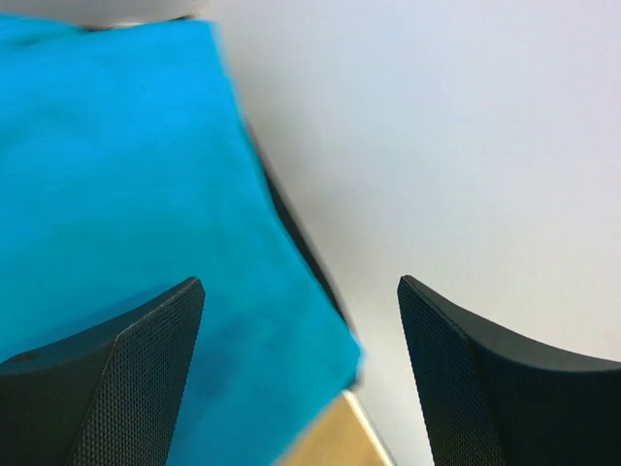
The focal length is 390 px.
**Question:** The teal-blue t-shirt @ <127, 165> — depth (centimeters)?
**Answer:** Its depth is about 16.3 cm.

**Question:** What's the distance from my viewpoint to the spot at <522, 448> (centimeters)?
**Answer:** Around 6.6 cm.

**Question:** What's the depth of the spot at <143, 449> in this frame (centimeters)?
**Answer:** The depth is 9.9 cm.

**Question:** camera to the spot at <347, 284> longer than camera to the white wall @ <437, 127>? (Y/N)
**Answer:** Y

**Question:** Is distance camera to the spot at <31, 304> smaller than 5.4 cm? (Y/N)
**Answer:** N

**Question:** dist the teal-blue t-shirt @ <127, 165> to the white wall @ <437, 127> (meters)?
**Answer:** Straight line: 0.154 m.

